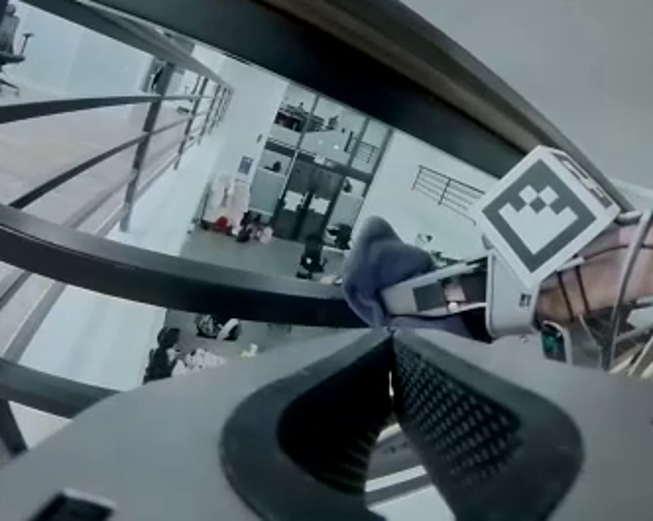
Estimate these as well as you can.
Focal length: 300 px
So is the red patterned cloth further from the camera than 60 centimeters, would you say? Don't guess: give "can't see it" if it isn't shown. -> can't see it
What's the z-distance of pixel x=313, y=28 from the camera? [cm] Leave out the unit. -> 15.5
